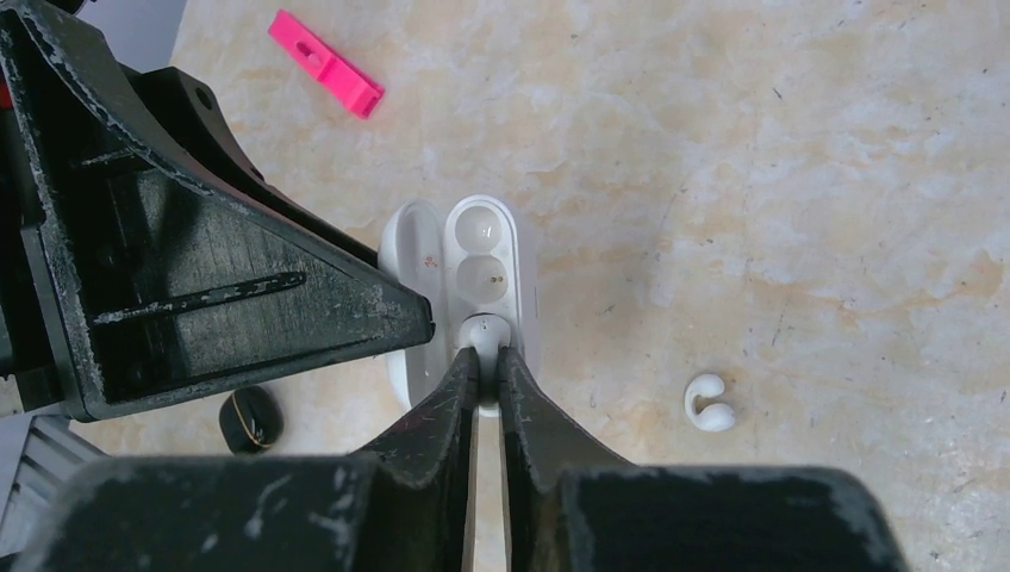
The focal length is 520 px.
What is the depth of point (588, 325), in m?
0.30
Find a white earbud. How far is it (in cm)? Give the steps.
Pixel: (717, 417)
Endpoints: (697, 377), (716, 430)
Apparent span = √((716 − 697)² + (430 − 377)²) = 56 px
Real span ≈ 2.7 cm
Distance from the camera = focal length × real span ÷ apparent span = 520 × 2.7 ÷ 56 = 25.1 cm
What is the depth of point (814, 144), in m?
0.26
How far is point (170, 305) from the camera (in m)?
0.13
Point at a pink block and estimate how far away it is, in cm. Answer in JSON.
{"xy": [331, 70], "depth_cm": 40.7}
